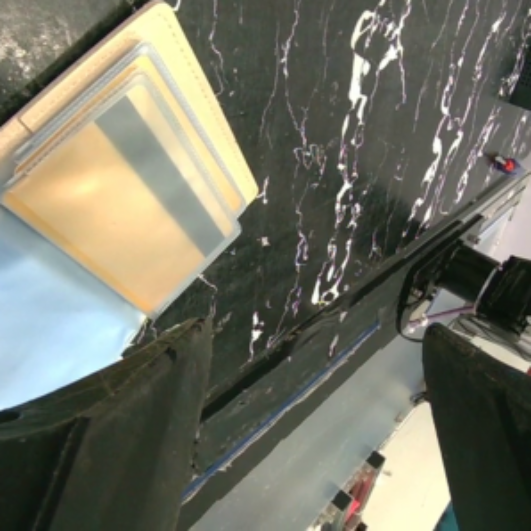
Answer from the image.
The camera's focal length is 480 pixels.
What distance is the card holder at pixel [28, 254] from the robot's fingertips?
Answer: 0.095 m
